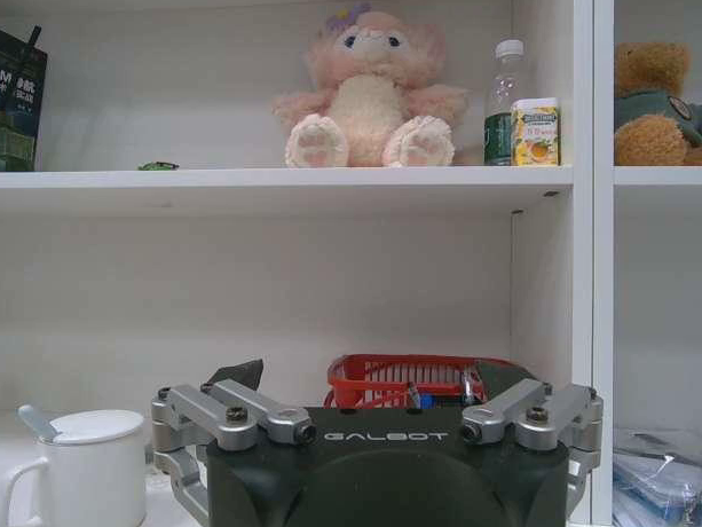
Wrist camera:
Operator: whats closer to the camera the point at column 78, row 33 or the point at column 646, row 506
Robot: the point at column 646, row 506
Operator: the depth at the point at column 620, row 504? No need to be exact.
Robot: 432 millimetres
Operator: the depth at the point at column 113, row 135? No need to be exact.
Robot: 739 millimetres
